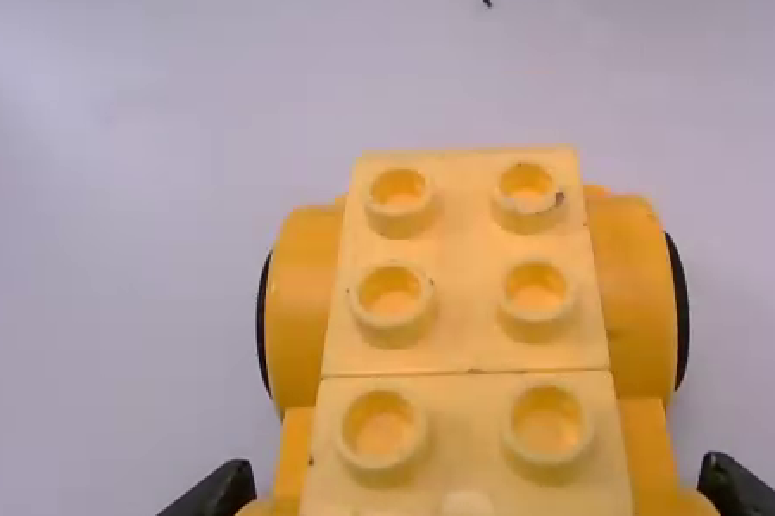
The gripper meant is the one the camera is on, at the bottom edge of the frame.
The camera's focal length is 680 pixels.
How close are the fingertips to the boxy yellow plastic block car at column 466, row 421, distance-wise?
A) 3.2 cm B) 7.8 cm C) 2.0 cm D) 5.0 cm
A
